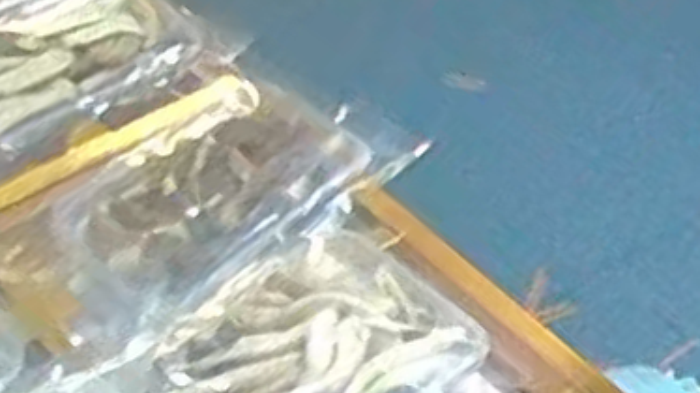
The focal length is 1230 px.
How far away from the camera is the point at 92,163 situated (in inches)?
27.82

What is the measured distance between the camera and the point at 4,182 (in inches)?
27.53

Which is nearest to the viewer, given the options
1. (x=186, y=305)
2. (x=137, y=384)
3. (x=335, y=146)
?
(x=137, y=384)

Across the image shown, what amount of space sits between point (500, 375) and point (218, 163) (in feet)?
0.661

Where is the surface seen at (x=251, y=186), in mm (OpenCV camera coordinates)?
(-53, -6, 664)

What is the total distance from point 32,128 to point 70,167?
1.59 inches

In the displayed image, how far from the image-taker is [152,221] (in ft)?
2.152

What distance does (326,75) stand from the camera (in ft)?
2.414

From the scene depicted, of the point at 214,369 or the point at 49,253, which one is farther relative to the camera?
the point at 49,253

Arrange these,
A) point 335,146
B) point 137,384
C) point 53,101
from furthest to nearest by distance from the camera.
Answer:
point 53,101 → point 335,146 → point 137,384

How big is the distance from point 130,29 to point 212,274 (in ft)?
0.703

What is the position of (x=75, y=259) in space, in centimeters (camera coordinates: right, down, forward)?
(-14.9, 3.4, 66.5)

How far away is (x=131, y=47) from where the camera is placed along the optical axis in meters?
0.762

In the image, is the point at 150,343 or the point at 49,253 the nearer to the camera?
the point at 150,343

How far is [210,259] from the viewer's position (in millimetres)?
641

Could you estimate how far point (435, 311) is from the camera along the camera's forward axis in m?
0.598

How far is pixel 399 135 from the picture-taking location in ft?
2.254

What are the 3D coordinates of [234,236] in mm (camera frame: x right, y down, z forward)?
(-61, 21, 647)

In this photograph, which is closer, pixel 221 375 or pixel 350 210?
pixel 221 375

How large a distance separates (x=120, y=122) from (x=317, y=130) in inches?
4.92

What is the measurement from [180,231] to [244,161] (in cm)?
5.4

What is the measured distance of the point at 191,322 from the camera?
59.6cm

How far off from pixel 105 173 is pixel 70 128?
0.048 metres
